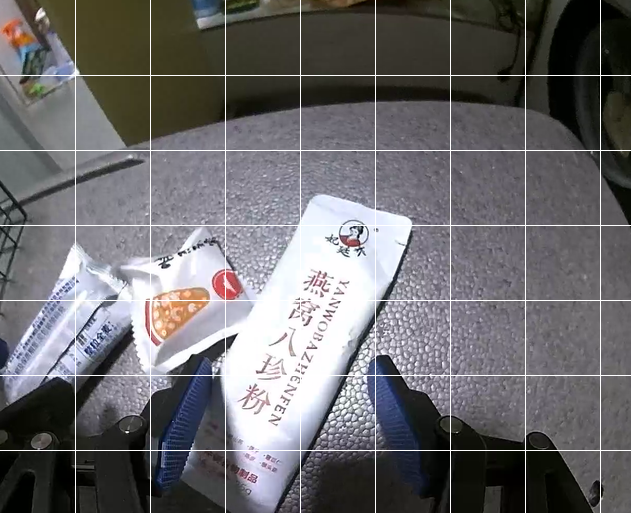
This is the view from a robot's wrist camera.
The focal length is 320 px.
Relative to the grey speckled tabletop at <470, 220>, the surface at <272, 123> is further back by 0.042 metres.
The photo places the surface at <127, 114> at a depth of 0.322 metres.
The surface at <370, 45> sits 0.576 metres from the camera.
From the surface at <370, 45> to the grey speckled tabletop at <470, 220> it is 0.615 metres.
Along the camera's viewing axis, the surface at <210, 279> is 0.123 metres out.
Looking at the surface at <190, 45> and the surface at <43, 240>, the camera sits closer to the surface at <43, 240>.
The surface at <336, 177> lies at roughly 0.163 metres from the camera.
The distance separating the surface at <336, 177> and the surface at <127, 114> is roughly 0.321 metres.
